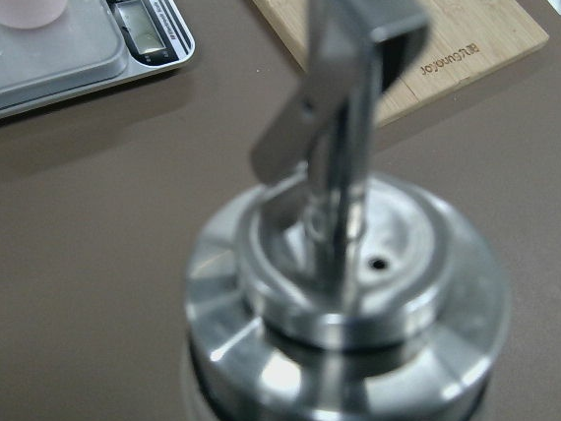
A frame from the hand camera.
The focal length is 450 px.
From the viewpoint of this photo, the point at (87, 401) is 27.4 centimetres away.
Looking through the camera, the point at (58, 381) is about 27.6 centimetres away.
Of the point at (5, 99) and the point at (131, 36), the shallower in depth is the point at (5, 99).
